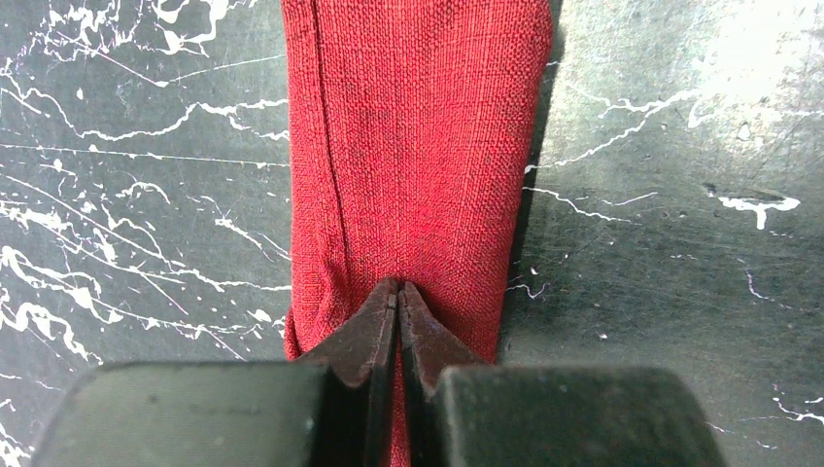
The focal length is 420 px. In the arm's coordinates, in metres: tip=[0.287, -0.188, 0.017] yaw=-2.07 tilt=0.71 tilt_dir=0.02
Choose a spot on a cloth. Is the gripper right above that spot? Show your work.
Cloth: pixel (416, 72)
Where the gripper would land: (407, 279)
Gap right in the image ≈ 0.006 m
Gap up in the image ≈ 0.072 m
Image right, in the arm's axes = (cos(yaw), sin(yaw)) = (cos(-2.07), sin(-2.07)) = (-0.479, -0.878)
Image up, in the arm's axes = (-sin(yaw), cos(yaw)) = (0.878, -0.479)
Move = gap right × image right + gap up × image up = 0.006 × (-0.479, -0.878) + 0.072 × (0.878, -0.479) = (0.060, -0.040) m
Goal = tip + move = (0.287, -0.188) + (0.060, -0.040) = (0.347, -0.228) m
Distance to move = √(0.060² + (-0.040)²) = 0.072 m
Lined up (within 0.02 m)? 0.072 ≥ 0.02, so no
